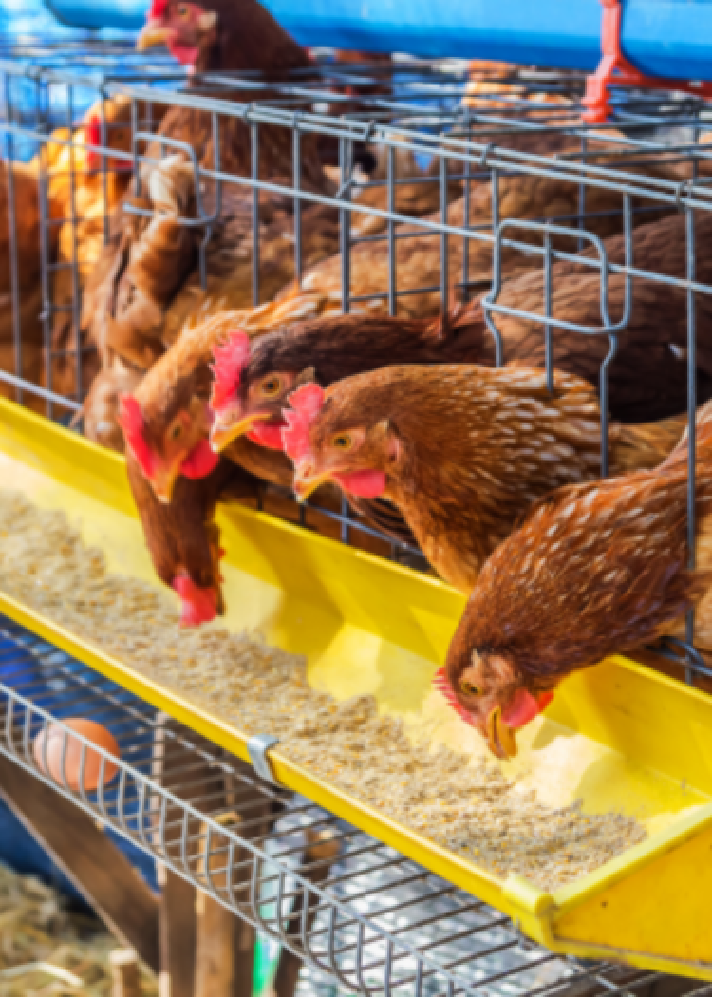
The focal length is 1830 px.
i wonder if the brown egg is wider than 6 centimetres
(yes/no)
No.
